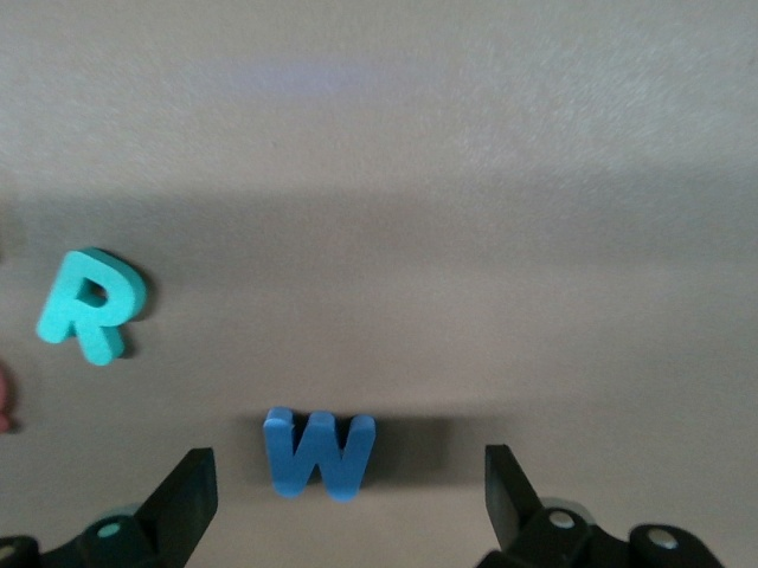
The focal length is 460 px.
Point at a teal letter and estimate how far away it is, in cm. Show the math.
Location: (75, 310)
Edge pixels: (78, 339), (114, 258)
Span in pixels = √((114 - 78)² + (339 - 258)²) = 89 px
Actual span ≈ 2.9 cm
Depth = focal length × actual span / span in pixels = 460 × 2.9 / 89 = 15.0 cm
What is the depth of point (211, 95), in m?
0.138
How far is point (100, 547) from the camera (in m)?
0.097
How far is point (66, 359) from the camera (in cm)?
15.9
